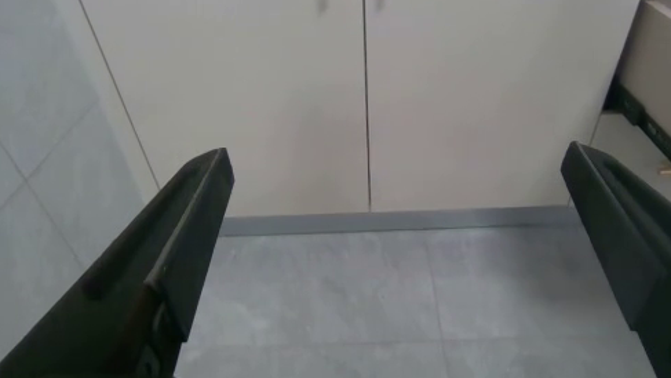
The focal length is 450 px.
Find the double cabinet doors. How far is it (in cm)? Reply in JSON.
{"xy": [361, 51], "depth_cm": 64.6}
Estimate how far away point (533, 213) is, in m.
0.94
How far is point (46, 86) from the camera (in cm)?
57.2
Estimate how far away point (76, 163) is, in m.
0.63
